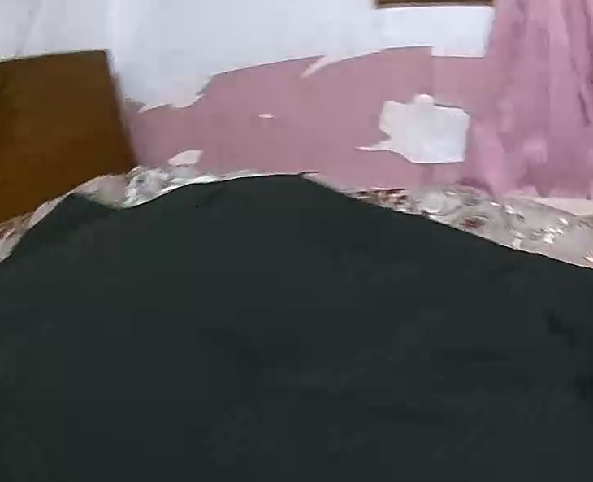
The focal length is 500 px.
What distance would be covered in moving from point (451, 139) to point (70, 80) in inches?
42.69

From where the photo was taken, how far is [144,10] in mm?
1450

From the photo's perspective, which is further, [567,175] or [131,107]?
[131,107]

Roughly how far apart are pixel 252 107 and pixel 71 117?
53.9 centimetres

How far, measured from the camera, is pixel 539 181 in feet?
3.28

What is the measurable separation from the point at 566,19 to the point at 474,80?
0.27 meters

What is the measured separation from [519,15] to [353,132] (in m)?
0.51

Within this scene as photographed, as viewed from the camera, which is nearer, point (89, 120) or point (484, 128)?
point (484, 128)

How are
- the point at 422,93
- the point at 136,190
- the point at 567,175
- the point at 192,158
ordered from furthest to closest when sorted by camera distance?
the point at 192,158 > the point at 136,190 > the point at 422,93 > the point at 567,175

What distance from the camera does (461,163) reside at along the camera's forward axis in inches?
44.12

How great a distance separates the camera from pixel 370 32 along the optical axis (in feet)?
3.79

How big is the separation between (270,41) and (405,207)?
2.331 ft

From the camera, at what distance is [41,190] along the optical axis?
1280mm

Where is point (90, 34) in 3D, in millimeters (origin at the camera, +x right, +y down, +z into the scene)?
(-668, -709, 1447)

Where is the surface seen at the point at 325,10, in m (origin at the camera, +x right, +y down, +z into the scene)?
(0.059, -0.603, 1.194)

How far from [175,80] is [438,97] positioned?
799 mm

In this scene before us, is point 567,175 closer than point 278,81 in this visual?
Yes

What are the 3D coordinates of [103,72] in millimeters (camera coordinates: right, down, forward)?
(-611, -565, 1461)

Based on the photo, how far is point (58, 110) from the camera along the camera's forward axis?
131.9cm

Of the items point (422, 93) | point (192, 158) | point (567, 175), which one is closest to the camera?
point (567, 175)

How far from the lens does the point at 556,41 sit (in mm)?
884

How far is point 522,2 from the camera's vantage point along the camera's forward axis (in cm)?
92.3

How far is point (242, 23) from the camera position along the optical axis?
131.4cm
